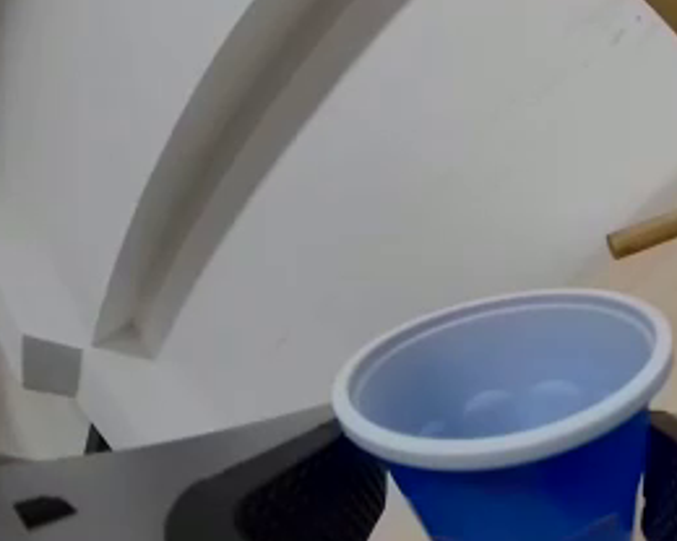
- range to the blue cup at <511, 446>: 5 centimeters
